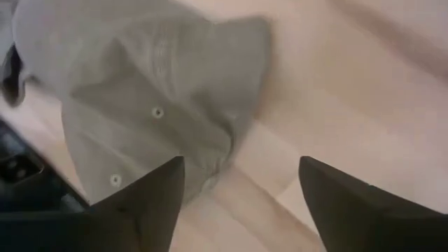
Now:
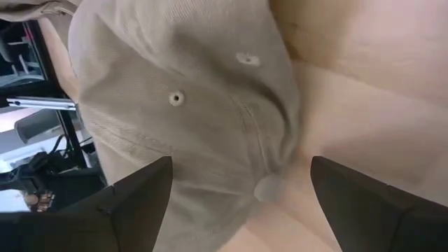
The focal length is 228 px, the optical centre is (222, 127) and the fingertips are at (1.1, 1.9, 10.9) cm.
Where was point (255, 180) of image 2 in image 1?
[206, 177]
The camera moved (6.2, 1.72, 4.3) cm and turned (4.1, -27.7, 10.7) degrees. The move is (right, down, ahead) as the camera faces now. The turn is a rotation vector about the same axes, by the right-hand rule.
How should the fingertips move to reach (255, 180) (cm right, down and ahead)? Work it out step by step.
In image 1: (206, 177)
Lens distortion: small
Without the rotation = (206, 177) rotated by (-4.1, 27.7, -10.7) degrees = (335, 192)
Parallax in x = 335 − 255 = 80 px
Pixels from centre = 335 − 222 = 113 px
Depth = (focal length × move right − pixels from centre × move ahead) / parallax = (228 × 6.2 − 113 × 4.3) / 80 = (1413.6 − 485.9) / 80 = 927.7 / 80 = 11.6 cm
Right of the camera = (x − centre x) × depth / focal length = (255 − 222) × 11.6 / 228 = 1.7 cm
Down from the camera = (y − centre y) × depth / focal length = (180 − 127) × 11.6 / 228 = 2.7 cm
From the fingertips = (right, down, depth) − fingertips = (1.7, 2.7, 11.6) − (1.1, 1.9, 10.9) = (0.6, 0.8, 0.7) cm
Would the fingertips close on that exact spot? maybe
